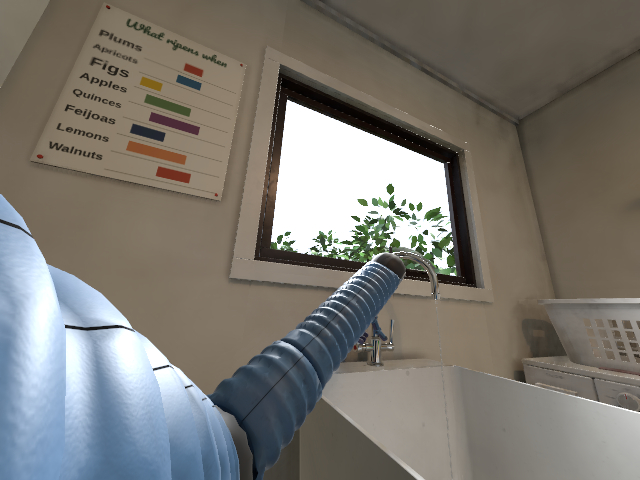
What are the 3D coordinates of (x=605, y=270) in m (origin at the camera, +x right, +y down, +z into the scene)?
(1.532, 0.164, 1.244)

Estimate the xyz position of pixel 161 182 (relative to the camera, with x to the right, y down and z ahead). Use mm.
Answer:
(-446, -162, 652)

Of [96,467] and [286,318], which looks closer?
[96,467]

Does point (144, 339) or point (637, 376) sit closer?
point (144, 339)

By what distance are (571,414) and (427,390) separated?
1.007 feet

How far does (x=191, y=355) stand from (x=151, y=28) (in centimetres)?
101.2

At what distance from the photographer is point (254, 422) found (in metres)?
0.227

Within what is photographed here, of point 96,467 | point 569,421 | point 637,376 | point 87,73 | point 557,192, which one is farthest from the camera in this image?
point 557,192

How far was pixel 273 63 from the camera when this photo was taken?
91.2cm

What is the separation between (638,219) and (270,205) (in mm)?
1820

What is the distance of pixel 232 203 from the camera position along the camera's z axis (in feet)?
2.391

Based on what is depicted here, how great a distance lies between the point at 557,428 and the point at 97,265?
1.140 metres

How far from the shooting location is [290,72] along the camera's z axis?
3.149 ft

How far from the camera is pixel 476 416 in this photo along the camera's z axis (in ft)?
2.232

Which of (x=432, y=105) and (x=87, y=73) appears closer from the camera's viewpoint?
(x=87, y=73)

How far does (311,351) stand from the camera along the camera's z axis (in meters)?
0.304

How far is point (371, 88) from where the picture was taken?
1153 millimetres

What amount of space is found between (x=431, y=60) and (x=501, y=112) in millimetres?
735

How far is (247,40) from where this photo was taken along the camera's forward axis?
0.905 metres

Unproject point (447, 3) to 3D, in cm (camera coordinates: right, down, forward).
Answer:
(60.8, -112.7, 110.4)

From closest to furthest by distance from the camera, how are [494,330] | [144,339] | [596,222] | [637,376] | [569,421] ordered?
1. [144,339]
2. [569,421]
3. [637,376]
4. [494,330]
5. [596,222]

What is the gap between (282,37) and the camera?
98.5 centimetres

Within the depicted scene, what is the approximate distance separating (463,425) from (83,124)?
1.369 metres
